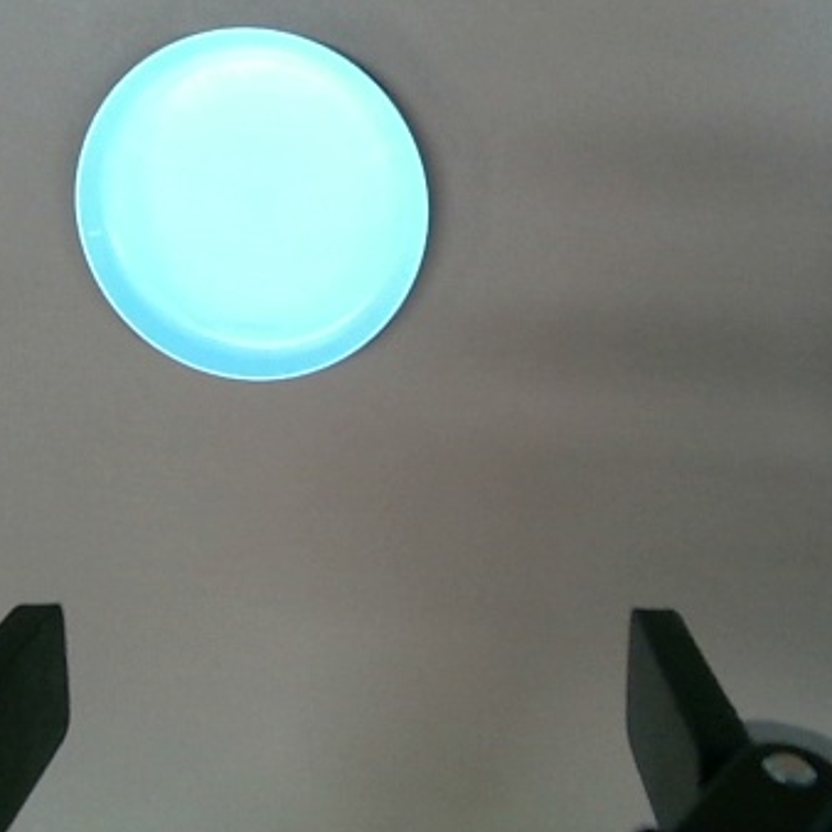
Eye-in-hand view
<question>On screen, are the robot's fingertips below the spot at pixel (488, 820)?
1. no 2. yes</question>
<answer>1.</answer>
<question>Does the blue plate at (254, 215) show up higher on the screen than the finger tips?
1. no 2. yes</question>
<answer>2.</answer>
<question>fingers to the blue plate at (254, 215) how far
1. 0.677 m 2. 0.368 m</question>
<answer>2.</answer>
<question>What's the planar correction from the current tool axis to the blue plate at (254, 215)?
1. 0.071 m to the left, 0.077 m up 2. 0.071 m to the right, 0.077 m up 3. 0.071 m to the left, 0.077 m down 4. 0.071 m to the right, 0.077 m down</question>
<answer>1.</answer>
